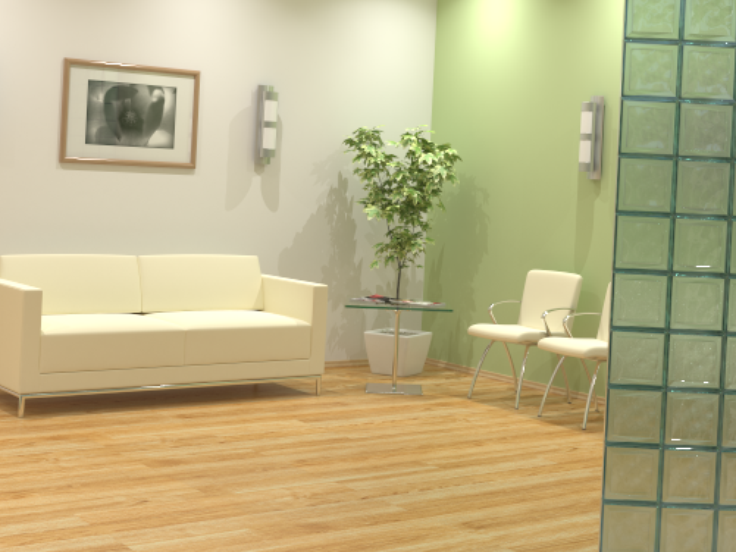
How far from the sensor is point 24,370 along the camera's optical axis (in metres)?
7.70

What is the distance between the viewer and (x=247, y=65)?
31.2 ft

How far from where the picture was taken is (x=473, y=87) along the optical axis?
10.1 metres

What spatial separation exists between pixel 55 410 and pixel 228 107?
2636 millimetres

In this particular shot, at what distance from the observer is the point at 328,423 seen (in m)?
7.89

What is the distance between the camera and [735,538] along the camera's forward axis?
14.8ft

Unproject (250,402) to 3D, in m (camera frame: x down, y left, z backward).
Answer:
(0.81, 0.75, -8.48)

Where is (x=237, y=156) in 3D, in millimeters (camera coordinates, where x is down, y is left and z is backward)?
(-876, 951, -9538)

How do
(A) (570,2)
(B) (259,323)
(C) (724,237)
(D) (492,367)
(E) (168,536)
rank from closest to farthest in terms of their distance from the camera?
(C) (724,237), (E) (168,536), (B) (259,323), (A) (570,2), (D) (492,367)

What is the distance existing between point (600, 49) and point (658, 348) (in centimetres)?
484

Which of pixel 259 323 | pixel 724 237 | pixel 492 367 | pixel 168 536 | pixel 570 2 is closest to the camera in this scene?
pixel 724 237

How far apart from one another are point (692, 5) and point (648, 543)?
187 centimetres

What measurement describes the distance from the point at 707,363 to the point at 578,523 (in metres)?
1.56

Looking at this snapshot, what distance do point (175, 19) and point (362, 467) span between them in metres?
3.91

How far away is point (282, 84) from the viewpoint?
382 inches

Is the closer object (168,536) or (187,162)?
(168,536)

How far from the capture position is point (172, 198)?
30.4ft

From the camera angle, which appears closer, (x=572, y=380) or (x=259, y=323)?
(x=259, y=323)

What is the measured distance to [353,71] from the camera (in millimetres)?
10038

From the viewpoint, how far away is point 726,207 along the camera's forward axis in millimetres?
4419

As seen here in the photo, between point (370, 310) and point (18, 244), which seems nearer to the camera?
point (18, 244)

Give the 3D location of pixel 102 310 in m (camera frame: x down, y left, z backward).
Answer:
(0.22, 1.72, -8.61)

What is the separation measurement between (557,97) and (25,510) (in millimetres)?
5069
